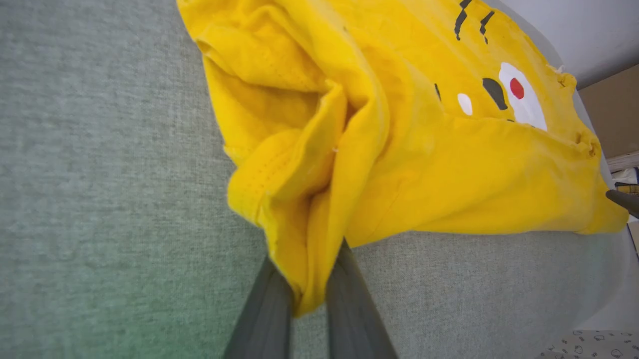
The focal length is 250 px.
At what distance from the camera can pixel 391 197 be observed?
117 millimetres

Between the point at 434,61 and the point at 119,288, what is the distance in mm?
209

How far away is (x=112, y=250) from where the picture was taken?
79 mm

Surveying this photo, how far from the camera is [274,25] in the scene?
99 millimetres

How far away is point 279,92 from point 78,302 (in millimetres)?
101

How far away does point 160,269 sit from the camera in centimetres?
8.5

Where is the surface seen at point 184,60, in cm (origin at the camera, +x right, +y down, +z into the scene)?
(-5.4, -4.6, 10.0)

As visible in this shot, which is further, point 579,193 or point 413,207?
point 579,193

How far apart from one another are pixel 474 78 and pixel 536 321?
199 mm

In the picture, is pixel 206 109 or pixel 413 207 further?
pixel 413 207

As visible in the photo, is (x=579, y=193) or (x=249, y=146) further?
(x=579, y=193)

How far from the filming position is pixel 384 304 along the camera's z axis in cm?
12.3

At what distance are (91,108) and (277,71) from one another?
6.6cm

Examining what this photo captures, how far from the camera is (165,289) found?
84 millimetres

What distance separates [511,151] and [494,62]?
103 millimetres

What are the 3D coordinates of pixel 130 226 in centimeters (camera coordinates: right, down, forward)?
(-6.3, 1.8, 8.2)

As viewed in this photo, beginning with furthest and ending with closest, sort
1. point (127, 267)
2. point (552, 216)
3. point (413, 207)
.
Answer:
point (552, 216) → point (413, 207) → point (127, 267)

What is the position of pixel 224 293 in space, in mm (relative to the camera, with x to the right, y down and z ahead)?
(-35, 46, 92)

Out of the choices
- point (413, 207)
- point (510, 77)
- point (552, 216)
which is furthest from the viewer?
point (510, 77)

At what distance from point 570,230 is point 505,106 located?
0.138 metres

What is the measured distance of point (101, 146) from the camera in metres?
0.082

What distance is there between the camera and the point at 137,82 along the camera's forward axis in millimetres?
91

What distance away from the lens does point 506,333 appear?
0.546 feet
